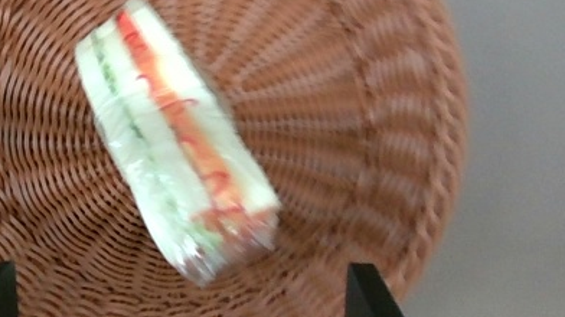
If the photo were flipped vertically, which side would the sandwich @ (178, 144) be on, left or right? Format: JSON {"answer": "left"}
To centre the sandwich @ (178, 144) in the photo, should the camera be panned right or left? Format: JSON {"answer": "left"}
